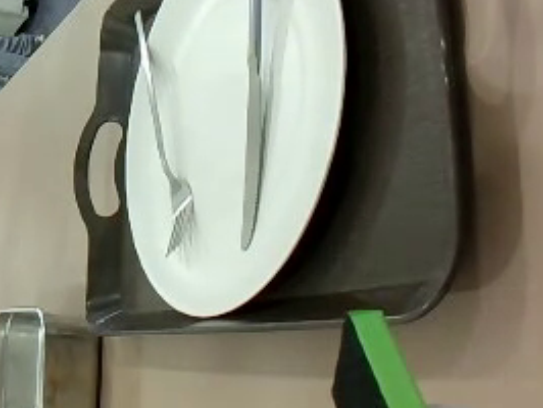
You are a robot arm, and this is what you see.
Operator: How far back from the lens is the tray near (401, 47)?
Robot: The tray near (401, 47) sits 35.3 cm from the camera.
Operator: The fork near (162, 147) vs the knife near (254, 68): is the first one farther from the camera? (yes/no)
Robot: Yes
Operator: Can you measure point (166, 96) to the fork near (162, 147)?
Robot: The real-world distance between point (166, 96) and the fork near (162, 147) is approximately 4.1 cm.
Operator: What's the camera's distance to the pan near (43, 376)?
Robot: The pan near (43, 376) has a depth from the camera of 57.7 cm.
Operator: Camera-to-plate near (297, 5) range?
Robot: Judging by eye, the plate near (297, 5) is 40.3 cm from the camera.
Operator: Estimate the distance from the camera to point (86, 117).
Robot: In this image, the depth of point (86, 117) is roughly 72.7 cm.
